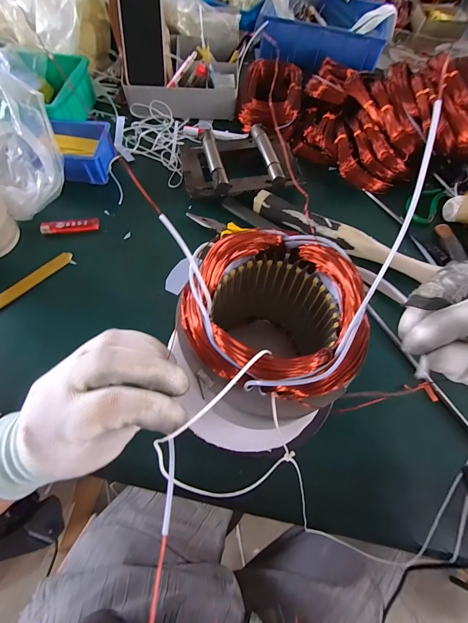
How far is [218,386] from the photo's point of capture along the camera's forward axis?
215 mm

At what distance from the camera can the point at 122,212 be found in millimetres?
483

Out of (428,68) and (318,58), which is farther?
(318,58)

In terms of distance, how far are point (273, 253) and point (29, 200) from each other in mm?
398

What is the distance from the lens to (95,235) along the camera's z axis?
462 millimetres

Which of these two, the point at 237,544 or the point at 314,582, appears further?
the point at 237,544

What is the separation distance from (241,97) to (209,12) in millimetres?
159

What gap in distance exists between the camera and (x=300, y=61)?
705 mm

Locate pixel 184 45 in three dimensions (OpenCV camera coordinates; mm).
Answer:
(-99, -537, 580)

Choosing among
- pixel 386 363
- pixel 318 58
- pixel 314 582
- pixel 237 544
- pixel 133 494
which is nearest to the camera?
pixel 386 363

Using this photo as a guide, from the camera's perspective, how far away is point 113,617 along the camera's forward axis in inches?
12.09

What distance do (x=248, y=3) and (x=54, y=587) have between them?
1248mm

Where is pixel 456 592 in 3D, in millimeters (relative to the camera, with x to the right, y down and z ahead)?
(656, 831, 850)

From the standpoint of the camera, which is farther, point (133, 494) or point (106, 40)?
point (106, 40)

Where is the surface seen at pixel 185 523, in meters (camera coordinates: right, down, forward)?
(-0.073, 0.320, 0.435)

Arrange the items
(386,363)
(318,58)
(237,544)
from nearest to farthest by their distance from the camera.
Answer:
(386,363)
(318,58)
(237,544)

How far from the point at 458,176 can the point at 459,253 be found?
0.732 ft

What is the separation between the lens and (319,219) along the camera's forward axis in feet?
1.481

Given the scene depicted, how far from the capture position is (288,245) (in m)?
0.246

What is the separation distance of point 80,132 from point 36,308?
0.347m

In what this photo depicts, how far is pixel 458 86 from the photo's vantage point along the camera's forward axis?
53.2 cm

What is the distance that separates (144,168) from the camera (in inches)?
20.91

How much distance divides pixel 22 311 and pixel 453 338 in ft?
1.590
